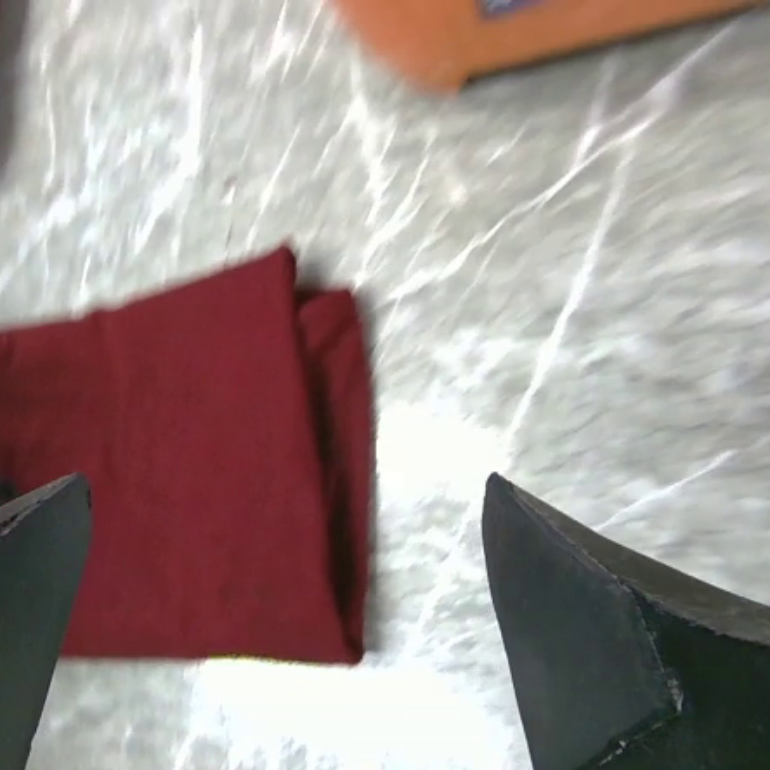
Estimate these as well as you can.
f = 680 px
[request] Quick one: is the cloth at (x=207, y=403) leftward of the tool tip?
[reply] Yes
